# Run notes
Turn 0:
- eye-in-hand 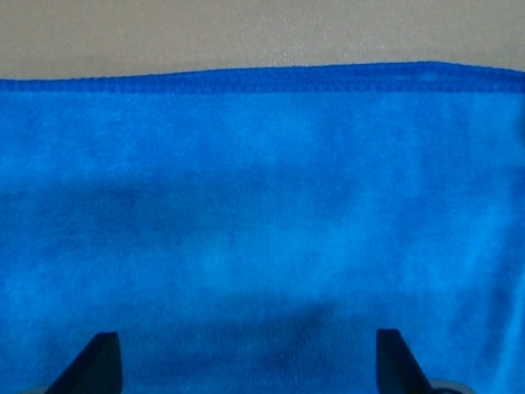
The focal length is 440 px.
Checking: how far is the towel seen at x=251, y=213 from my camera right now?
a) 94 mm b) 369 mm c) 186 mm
c
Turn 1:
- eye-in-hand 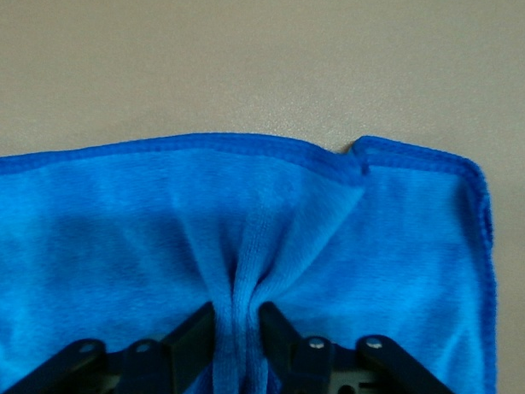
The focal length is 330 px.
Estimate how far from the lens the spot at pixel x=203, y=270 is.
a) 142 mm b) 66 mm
a
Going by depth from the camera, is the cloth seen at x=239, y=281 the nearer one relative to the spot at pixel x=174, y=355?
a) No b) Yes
a
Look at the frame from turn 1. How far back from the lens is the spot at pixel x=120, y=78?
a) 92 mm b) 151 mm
b
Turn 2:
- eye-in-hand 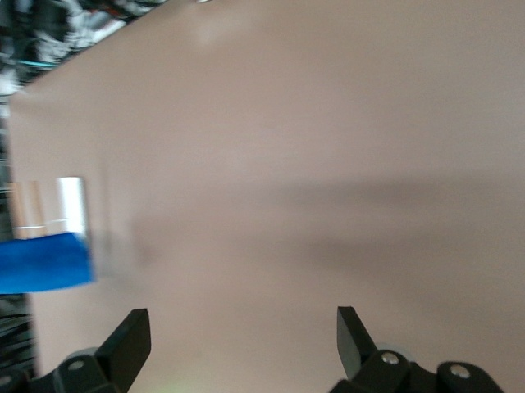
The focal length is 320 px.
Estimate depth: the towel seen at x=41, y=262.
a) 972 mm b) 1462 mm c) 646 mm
c
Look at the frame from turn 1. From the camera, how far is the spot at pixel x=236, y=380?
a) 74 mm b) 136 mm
b
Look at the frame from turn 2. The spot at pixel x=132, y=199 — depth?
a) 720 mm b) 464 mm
a
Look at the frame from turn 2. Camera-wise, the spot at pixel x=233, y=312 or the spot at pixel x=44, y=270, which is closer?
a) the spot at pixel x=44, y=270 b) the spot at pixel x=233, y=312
b
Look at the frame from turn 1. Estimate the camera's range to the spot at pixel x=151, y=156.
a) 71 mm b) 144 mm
b
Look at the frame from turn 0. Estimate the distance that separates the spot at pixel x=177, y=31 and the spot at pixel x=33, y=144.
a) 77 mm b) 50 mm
a
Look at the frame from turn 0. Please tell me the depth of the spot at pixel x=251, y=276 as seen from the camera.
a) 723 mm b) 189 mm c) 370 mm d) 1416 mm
b
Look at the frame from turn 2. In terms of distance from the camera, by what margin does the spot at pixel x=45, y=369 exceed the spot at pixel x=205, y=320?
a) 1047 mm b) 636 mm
b
